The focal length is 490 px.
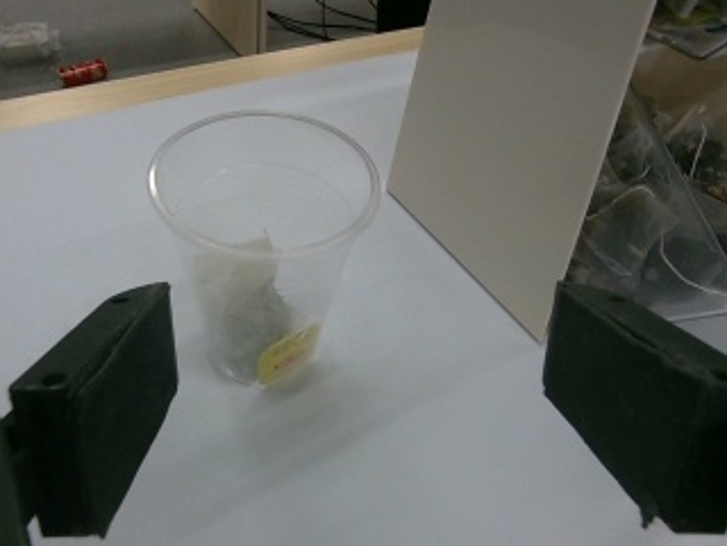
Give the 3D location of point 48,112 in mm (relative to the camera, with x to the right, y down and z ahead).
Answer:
(-225, -115, 334)

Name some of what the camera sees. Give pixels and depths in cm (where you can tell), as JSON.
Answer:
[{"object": "cup", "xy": [262, 244]}, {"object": "tea bag", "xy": [241, 312], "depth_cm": 15.8}, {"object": "yellow tag", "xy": [287, 351], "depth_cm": 19.0}]

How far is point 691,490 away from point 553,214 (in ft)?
0.505

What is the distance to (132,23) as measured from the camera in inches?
70.27

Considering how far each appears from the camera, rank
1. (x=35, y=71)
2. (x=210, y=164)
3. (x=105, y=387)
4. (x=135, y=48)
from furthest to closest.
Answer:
(x=135, y=48), (x=35, y=71), (x=210, y=164), (x=105, y=387)

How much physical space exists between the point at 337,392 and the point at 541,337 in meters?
0.103

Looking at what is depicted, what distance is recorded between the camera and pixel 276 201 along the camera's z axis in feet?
0.626

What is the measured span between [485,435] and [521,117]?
13.2cm

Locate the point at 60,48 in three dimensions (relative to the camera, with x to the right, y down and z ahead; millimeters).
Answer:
(-1033, -764, 1588)

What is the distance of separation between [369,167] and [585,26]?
9.0cm

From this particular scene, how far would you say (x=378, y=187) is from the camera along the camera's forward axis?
153mm

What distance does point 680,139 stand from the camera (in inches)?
10.21

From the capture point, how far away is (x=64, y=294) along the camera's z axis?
0.217 metres

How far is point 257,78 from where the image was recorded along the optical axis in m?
0.403

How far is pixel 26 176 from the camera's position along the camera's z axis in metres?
0.263

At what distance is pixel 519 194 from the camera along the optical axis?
22.2 centimetres

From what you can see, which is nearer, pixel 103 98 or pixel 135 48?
pixel 103 98

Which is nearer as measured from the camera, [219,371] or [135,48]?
[219,371]
